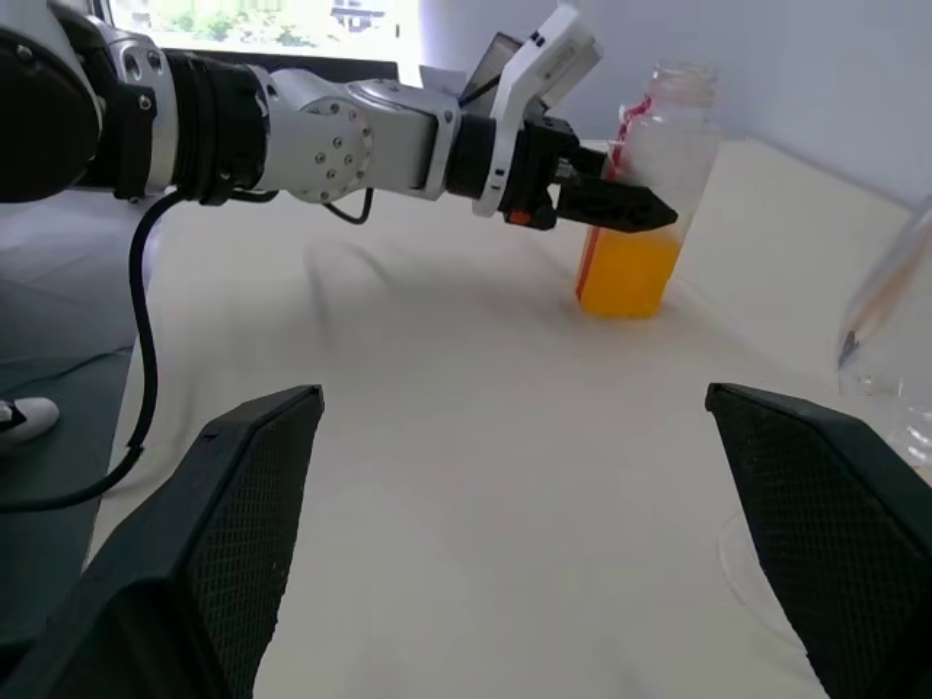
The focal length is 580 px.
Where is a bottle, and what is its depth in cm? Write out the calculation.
Position in the image: (664, 149)
Edges: (607, 315), (690, 65)
Size in the image = √((690 - 607)² + (315 - 65)²) = 263 px
True size ≈ 15.8 cm
Distance = focal length · true size / size in the image = 580 · 15.8 / 263 = 34.8 cm
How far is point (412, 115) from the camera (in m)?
0.311
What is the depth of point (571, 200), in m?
0.325
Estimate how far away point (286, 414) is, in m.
0.085
